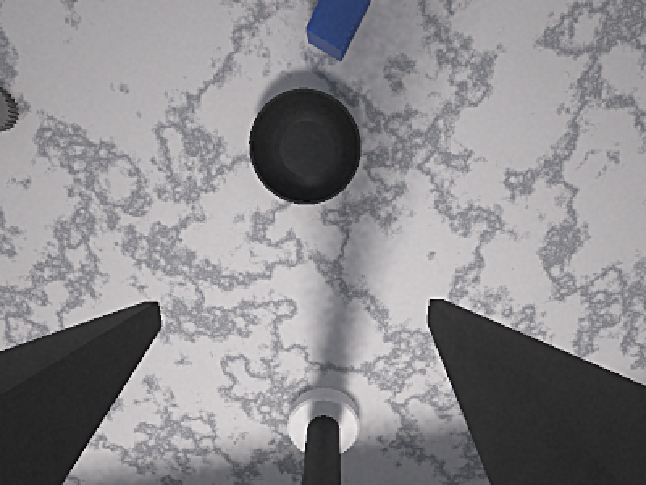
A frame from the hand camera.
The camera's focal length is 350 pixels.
Is the block at (339, 12) at a shallower depth than the bowl at (304, 146)? Return a boolean.
=> True
Is the point at (209, 254) at a shallower depth than the point at (268, 15)? Return a boolean.
=> False
How much is the distance from the block at (339, 12) to the point at (533, 175), in mm? Roughly is fine. Leave out the unit.
=> 255
The point at (519, 319) is how far from the camera, in mm? Roughly is fine. Leave out the unit.
=> 408
